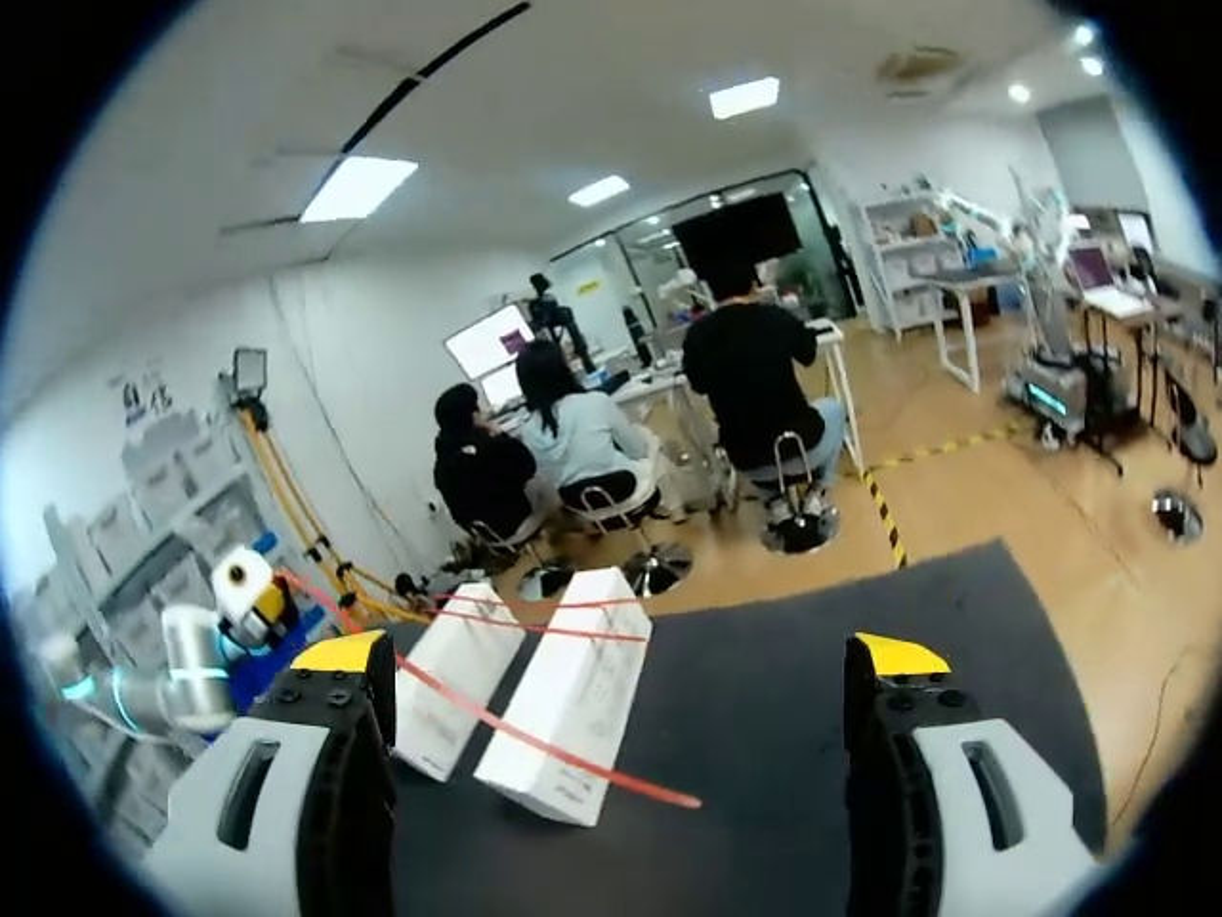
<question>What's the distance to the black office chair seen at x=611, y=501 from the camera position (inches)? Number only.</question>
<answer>58.4</answer>
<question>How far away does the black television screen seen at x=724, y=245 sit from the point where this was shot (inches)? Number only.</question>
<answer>69.9</answer>
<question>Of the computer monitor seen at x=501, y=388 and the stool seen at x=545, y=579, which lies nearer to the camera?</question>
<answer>stool</answer>
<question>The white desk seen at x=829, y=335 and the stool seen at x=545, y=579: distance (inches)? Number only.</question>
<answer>74.2</answer>
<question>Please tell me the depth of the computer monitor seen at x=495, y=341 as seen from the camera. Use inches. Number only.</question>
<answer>96.1</answer>
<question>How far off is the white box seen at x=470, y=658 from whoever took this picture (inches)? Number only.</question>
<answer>18.5</answer>
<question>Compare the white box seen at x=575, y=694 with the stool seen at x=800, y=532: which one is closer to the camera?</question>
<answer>white box</answer>
